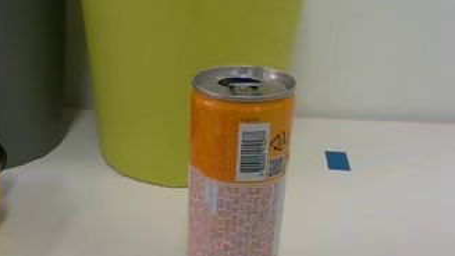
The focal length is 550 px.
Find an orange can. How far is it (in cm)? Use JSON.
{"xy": [240, 198], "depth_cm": 27.4}
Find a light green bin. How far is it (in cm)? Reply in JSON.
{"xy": [188, 14], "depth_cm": 37.7}
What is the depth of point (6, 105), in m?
0.455
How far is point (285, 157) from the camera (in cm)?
27.5
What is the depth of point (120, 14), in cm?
39.3
